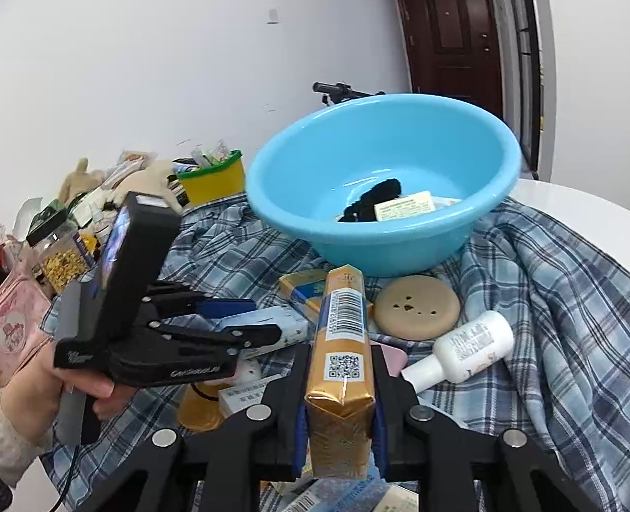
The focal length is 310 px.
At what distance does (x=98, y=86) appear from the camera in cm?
59.0

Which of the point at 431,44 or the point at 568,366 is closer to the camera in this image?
the point at 568,366

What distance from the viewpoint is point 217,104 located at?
3.258 ft

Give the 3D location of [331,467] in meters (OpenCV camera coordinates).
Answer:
(0.005, 0.075, 0.093)

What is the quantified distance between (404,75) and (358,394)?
4033 mm

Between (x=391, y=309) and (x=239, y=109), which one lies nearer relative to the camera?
(x=391, y=309)

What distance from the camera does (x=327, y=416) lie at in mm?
80

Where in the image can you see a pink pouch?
(8, 325)

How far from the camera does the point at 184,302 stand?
0.25 meters

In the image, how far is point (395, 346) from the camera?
24.6cm

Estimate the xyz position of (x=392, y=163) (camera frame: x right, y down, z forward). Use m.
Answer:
(0.116, -0.143, 0.452)

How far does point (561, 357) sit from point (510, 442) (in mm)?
181

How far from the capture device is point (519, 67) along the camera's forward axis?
2.11 metres

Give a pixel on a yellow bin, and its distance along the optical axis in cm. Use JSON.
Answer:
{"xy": [213, 180], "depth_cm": 59.2}

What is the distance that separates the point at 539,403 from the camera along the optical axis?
0.16 m

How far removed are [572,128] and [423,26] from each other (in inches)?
117.00

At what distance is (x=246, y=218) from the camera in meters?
0.53

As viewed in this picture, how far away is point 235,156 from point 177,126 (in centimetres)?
43.1

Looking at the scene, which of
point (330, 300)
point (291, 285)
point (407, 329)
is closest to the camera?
point (330, 300)
